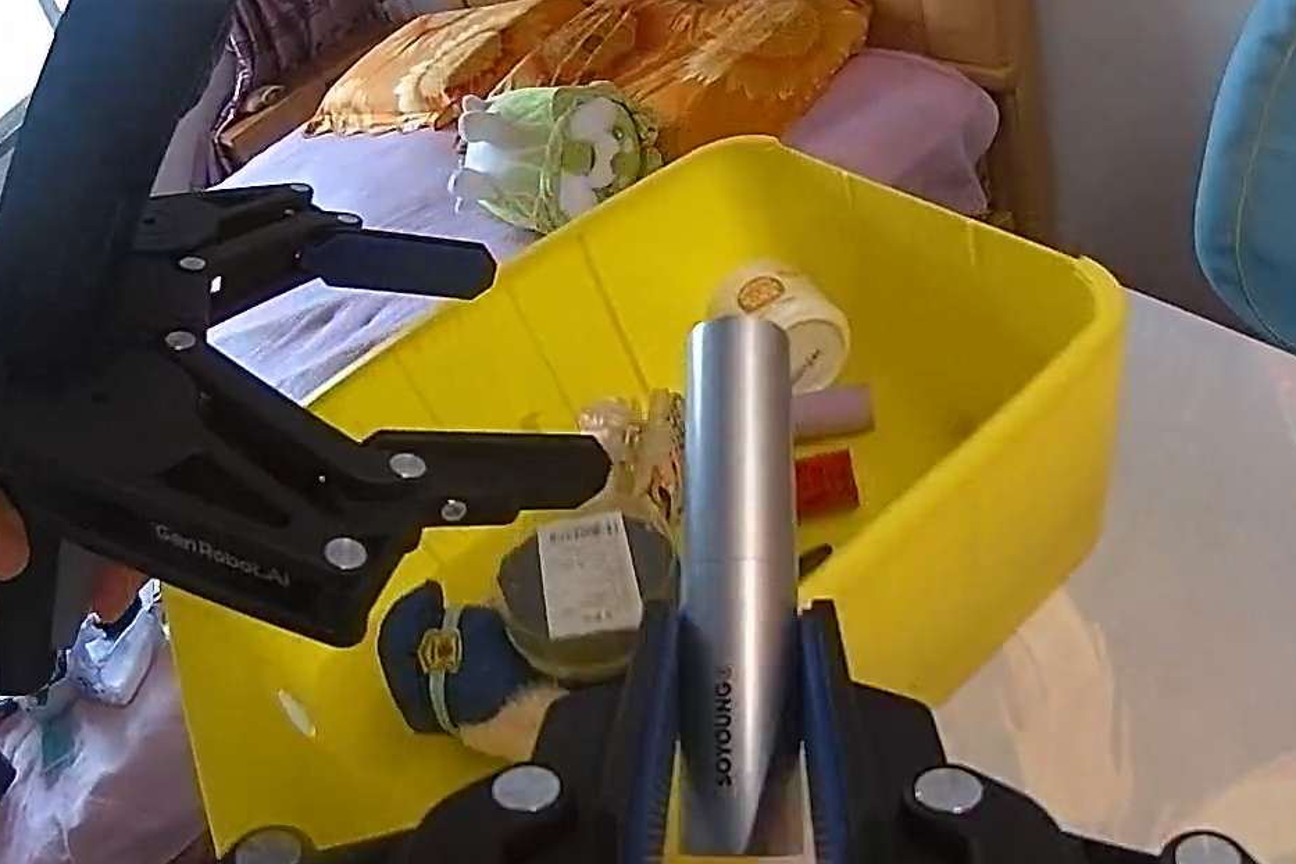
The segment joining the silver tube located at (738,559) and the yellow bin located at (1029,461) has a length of 151 millimeters.
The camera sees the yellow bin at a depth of 245 millimeters.
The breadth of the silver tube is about 17 millimeters.
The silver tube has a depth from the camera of 121 millimeters.
